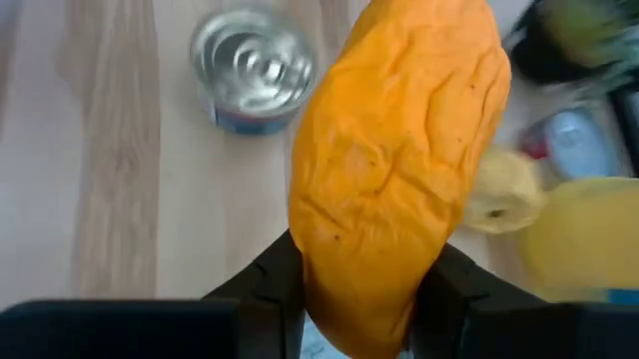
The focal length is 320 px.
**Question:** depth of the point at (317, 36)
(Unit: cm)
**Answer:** 29.3

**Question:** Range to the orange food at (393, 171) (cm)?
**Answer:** 7.4

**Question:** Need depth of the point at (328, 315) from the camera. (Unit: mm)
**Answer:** 84

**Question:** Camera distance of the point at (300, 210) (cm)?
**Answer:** 8.1

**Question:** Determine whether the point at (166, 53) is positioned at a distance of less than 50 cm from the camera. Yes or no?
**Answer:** yes

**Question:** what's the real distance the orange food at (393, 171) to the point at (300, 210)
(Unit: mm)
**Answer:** 25

